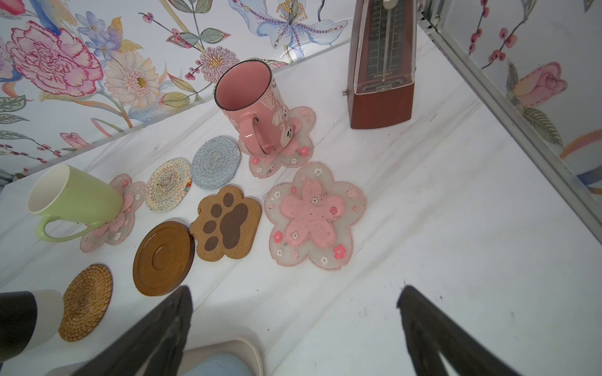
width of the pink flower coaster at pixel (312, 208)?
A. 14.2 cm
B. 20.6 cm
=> A. 14.2 cm
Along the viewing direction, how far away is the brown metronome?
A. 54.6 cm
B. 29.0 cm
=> B. 29.0 cm
